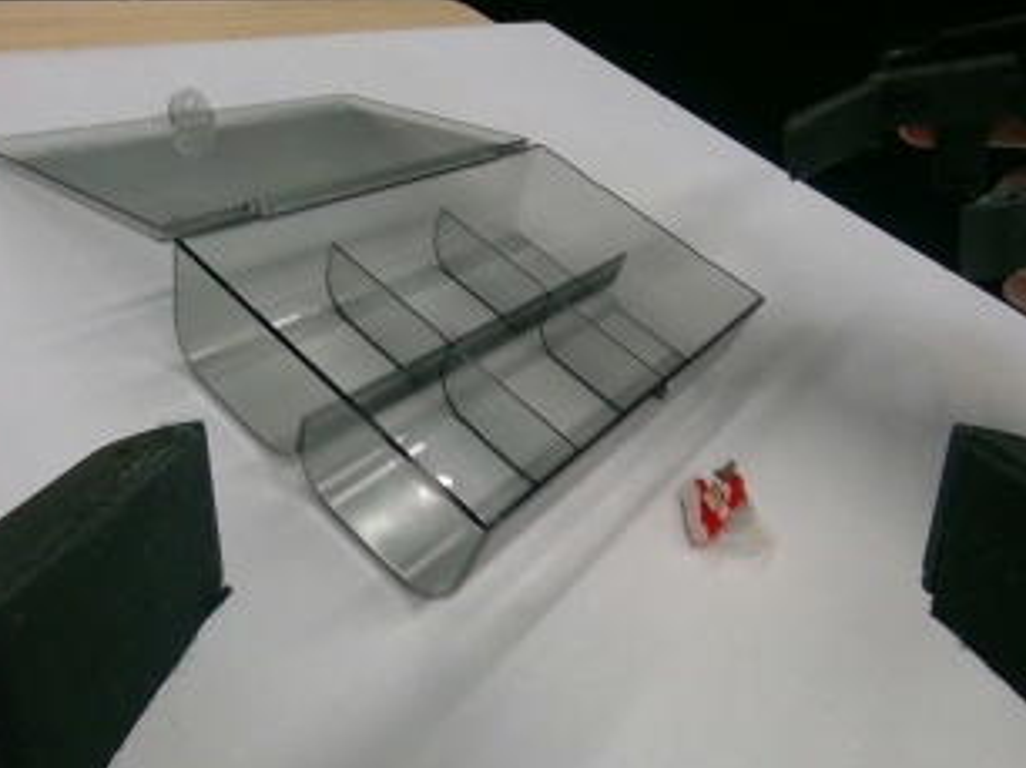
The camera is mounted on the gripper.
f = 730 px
**Question:** the ornament near [715, 501] how wide
I need it in inches.
**Answer:** about 0.9 inches

**Question:** What is the depth value of the ornament near [715, 501]? I need it in inches.
**Answer:** about 9.8 inches

